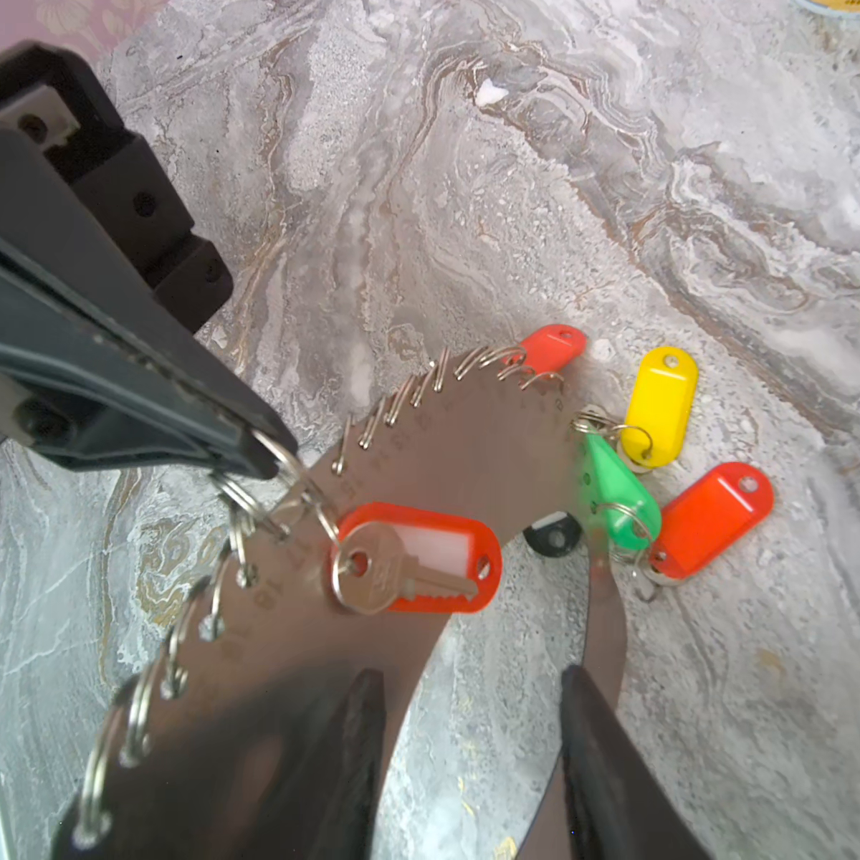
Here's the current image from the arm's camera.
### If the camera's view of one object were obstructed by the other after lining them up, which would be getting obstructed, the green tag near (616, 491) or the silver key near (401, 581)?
the green tag

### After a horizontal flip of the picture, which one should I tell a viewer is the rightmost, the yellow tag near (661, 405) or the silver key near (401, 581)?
the silver key

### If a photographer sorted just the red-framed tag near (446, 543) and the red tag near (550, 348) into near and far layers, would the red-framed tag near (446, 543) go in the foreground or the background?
the foreground

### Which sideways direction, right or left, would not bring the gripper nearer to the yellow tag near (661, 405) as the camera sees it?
left

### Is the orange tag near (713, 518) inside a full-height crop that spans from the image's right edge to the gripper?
yes

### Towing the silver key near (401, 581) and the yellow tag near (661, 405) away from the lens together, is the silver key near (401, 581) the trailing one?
yes

